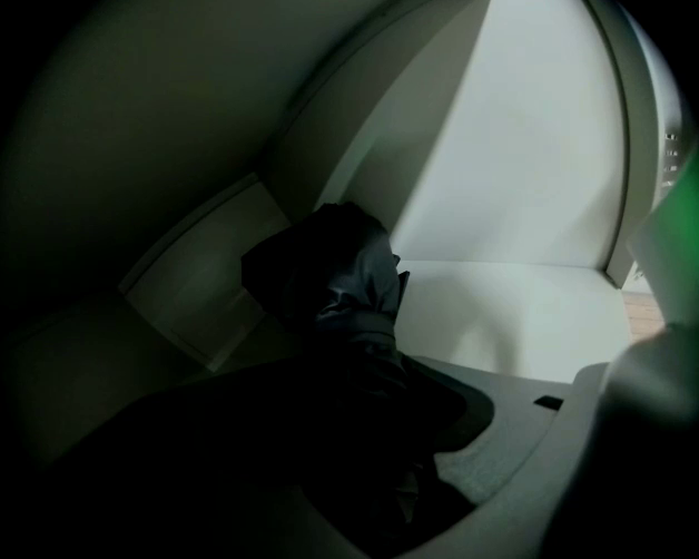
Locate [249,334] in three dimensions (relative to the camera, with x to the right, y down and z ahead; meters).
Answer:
(-0.169, 0.094, 0.254)

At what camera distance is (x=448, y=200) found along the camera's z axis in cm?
11.8

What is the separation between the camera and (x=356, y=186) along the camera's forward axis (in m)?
0.160

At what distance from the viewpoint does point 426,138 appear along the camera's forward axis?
9.2 centimetres

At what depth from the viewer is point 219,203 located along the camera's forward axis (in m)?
0.213

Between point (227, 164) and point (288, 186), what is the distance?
88 mm

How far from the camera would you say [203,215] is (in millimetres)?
200

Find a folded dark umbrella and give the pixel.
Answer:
[338, 281]

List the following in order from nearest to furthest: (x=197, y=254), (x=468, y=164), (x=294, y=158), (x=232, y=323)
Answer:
1. (x=468, y=164)
2. (x=294, y=158)
3. (x=197, y=254)
4. (x=232, y=323)

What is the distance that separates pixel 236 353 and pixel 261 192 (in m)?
0.274

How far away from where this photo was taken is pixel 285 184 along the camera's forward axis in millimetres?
218

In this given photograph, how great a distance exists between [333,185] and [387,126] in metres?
0.090

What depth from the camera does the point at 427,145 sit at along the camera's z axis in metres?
0.095

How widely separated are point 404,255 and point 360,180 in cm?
9.6

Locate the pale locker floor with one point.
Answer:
[514, 321]

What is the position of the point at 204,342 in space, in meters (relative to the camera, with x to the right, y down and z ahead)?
(-0.234, 0.102, 0.212)

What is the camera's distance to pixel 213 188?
183 mm

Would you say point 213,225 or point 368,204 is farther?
point 213,225
